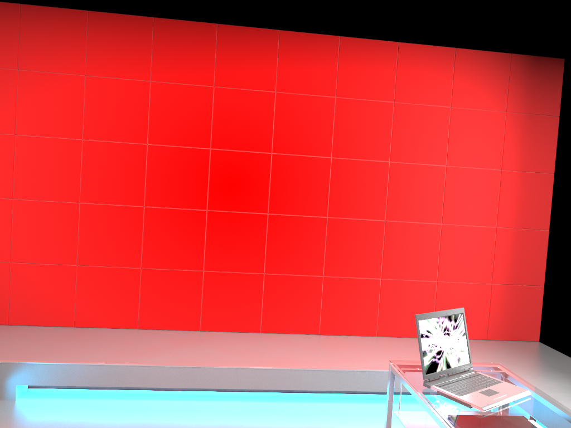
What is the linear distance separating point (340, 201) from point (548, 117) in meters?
1.97

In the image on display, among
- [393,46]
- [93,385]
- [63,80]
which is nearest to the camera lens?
[93,385]

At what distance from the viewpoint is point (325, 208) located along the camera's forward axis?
4134 mm

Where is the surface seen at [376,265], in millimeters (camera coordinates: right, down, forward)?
(772, 439, 4212)

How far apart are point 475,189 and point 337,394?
2.10 m

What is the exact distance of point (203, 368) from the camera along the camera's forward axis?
3.29 m

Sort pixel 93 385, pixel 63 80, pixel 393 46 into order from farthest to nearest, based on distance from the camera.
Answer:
pixel 393 46 > pixel 63 80 > pixel 93 385

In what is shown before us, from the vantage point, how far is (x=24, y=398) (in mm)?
3202

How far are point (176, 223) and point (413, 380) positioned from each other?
2.47 meters

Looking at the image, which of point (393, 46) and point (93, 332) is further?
point (393, 46)

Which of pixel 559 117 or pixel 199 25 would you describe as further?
pixel 559 117

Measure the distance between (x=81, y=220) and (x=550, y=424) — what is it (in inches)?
135

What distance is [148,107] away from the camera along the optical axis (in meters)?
3.93

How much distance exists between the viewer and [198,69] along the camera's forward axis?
3960 mm

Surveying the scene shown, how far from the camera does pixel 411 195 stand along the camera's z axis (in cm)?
421

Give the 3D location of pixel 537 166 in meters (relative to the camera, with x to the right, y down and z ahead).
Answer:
(2.20, -0.41, 4.32)

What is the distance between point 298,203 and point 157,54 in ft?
5.37

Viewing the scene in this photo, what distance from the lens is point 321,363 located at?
3.49 metres

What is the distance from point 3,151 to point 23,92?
0.49 metres

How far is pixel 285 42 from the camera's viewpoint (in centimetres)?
402

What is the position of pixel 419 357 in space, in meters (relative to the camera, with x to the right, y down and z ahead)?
(1.02, 1.09, 3.76)

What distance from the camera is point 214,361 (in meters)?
3.39
